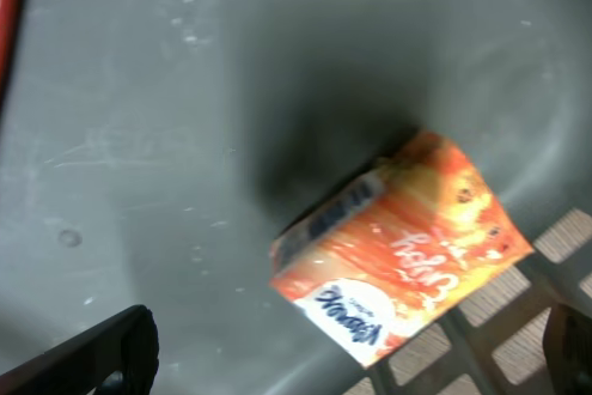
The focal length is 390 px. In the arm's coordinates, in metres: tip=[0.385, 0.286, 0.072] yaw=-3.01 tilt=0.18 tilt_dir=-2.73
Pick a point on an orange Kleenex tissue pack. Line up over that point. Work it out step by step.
Orange Kleenex tissue pack: at (410, 239)
Where the gripper would land: (333, 265)
Offset right in the picture ≈ 0.023 m
Offset up in the picture ≈ 0.008 m
Picture right, in the arm's axes = (cos(yaw), sin(yaw)) = (cos(-3.01), sin(-3.01)) = (-0.991, -0.131)
Picture up, in the arm's axes = (-sin(yaw), cos(yaw)) = (0.131, -0.991)
Move = offset right × picture right + offset up × picture up = 0.023 × (-0.991, -0.131) + 0.008 × (0.131, -0.991) = (-0.022, -0.011) m
Goal = tip + move = (0.385, 0.286) + (-0.022, -0.011) = (0.363, 0.275) m
Length of the move = √((-0.022)² + (-0.011)²) = 0.025 m
Already lined up (within 0.02 m)? 0.025 ≥ 0.02, so no
